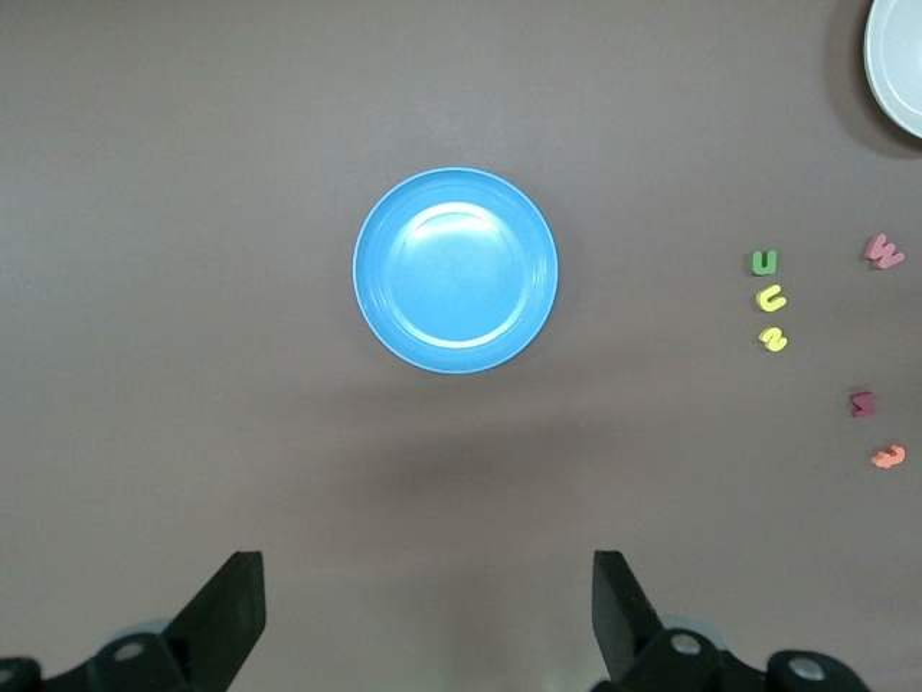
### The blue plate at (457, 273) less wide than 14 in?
yes

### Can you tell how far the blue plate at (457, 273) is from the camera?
The depth is 55.5 cm.

